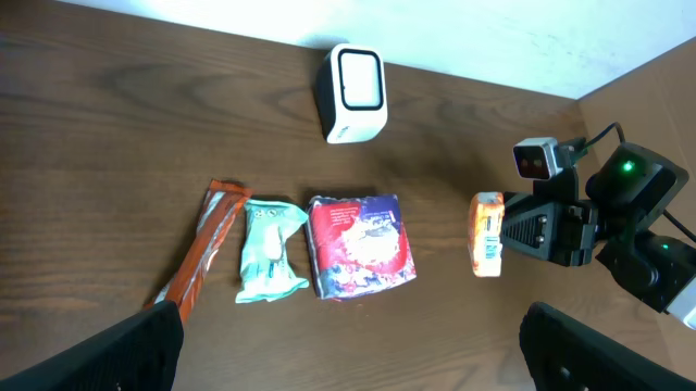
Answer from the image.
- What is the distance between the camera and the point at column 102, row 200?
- about 14.6 inches
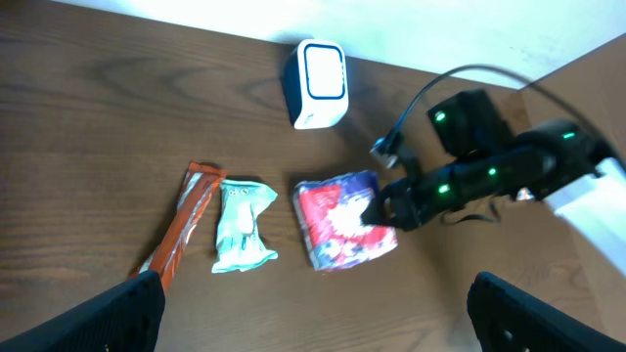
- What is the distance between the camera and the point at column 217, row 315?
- about 15.5 inches
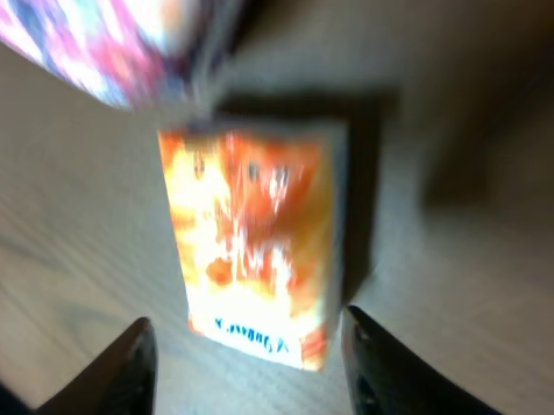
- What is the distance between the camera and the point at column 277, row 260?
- about 4.0 inches
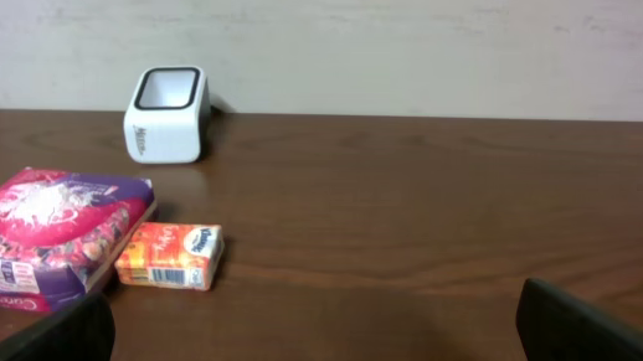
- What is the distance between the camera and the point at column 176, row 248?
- about 12.0 inches
